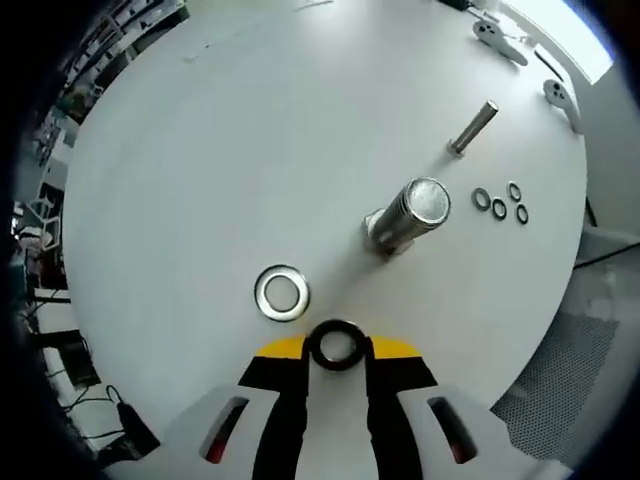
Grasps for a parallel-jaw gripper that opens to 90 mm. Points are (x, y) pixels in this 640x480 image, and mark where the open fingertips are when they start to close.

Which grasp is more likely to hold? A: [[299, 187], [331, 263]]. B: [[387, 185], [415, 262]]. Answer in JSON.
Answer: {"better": "B", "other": "misses"}

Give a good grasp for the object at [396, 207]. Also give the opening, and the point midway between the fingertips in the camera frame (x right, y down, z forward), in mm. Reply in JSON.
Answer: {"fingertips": [[353, 268], [442, 183]], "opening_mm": 65, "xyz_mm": [34, -11, 96]}

